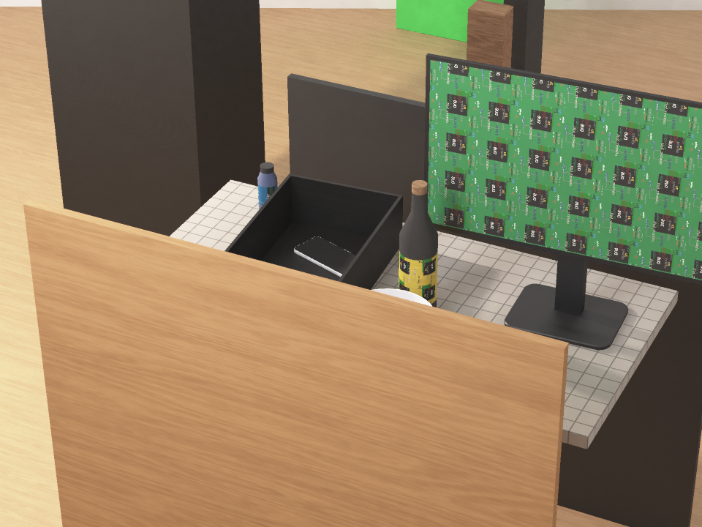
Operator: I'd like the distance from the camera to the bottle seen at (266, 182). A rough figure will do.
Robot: 4.0 metres
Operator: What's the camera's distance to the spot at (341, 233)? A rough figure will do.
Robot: 3.9 metres
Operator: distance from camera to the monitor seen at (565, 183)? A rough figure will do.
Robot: 3.5 metres
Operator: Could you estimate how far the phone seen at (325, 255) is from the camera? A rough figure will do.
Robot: 3.8 metres
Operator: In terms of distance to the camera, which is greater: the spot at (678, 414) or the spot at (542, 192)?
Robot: The spot at (678, 414)
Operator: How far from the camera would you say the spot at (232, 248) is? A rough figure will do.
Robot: 3.7 metres
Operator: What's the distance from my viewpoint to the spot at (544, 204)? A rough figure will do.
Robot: 3.5 metres
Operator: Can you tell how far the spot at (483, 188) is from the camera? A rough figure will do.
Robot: 3.6 metres
